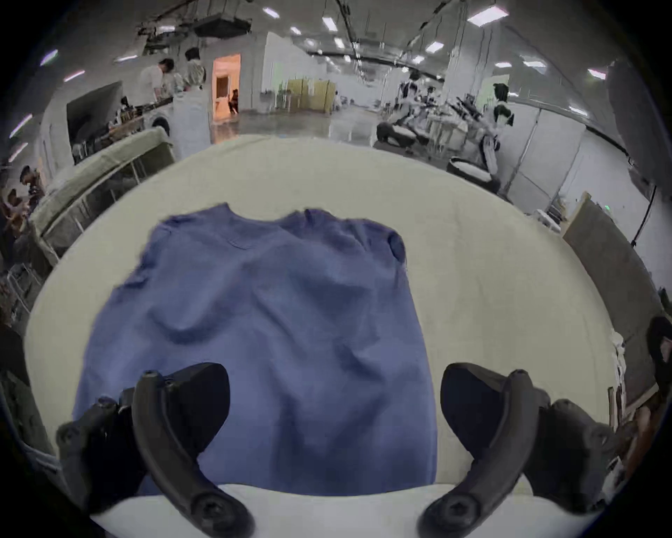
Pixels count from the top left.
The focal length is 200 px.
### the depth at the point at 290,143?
25.2 inches.

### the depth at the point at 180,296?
7.0 inches.

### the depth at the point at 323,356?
6.5 inches.

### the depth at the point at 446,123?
103.0 inches.

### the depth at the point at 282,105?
198.3 inches.

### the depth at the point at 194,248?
9.0 inches.

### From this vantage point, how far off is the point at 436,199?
17.8 inches.

